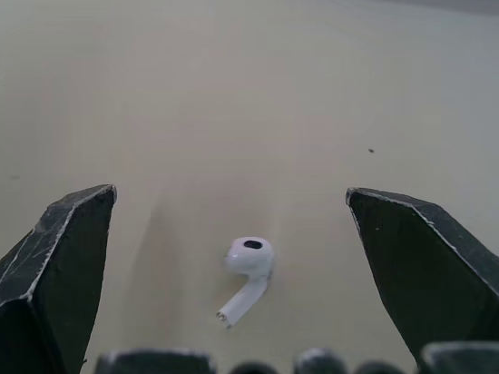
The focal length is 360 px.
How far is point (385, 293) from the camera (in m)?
0.084
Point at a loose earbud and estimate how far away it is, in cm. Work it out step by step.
Location: (247, 270)
Endpoints: (241, 317), (253, 237)
Span in the image = √((253 − 241)² + (317 − 237)²) = 81 px
Physical span ≈ 2.6 cm
Depth = focal length × physical span ÷ span in the image = 360 × 2.6 ÷ 81 = 11.6 cm
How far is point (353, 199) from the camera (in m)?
0.098
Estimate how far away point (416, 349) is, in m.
0.073
